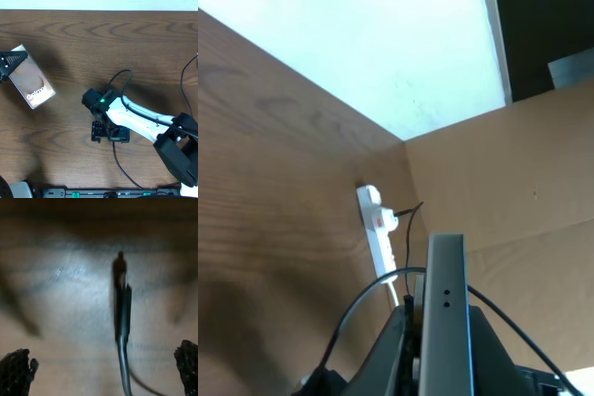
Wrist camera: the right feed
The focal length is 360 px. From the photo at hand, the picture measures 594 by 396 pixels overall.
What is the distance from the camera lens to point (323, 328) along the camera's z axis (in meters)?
0.546

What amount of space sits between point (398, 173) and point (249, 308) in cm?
70.9

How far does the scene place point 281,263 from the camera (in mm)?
505

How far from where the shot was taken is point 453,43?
714 mm

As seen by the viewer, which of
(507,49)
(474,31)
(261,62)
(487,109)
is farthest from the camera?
(487,109)

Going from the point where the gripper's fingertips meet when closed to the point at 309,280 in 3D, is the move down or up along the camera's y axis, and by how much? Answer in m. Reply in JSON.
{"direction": "down", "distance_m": 0.087}

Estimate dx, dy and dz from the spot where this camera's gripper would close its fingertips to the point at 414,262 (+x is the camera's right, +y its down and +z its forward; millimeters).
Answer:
(39, 141, 883)

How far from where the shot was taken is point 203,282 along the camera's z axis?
0.390 metres

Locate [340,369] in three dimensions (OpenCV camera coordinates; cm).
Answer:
(-8.1, 25.6, 54.9)

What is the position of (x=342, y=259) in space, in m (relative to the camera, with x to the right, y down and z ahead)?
(-0.091, 0.110, 0.652)

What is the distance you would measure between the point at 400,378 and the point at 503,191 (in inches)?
41.29

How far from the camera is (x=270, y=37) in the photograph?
0.589 m

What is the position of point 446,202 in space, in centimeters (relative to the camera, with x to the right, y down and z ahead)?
(16.3, 1.2, 113.6)

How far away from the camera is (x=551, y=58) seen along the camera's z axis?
94.9 centimetres

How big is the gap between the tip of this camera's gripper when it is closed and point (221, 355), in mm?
365

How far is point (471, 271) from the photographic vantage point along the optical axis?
3.523ft

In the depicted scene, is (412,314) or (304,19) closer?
(412,314)

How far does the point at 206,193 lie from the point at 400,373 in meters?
0.416

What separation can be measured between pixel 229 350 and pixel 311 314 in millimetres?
147

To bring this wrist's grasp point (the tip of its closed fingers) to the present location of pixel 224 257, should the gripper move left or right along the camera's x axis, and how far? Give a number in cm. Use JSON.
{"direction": "left", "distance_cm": 19.9}

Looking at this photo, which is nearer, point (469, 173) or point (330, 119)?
point (330, 119)

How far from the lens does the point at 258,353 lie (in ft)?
1.397

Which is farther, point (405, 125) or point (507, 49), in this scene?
point (405, 125)

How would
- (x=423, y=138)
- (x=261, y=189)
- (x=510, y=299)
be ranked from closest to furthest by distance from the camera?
(x=261, y=189), (x=510, y=299), (x=423, y=138)

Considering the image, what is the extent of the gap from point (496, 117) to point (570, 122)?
0.731 ft

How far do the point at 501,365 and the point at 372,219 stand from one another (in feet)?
2.307

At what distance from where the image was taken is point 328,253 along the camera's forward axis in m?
0.614
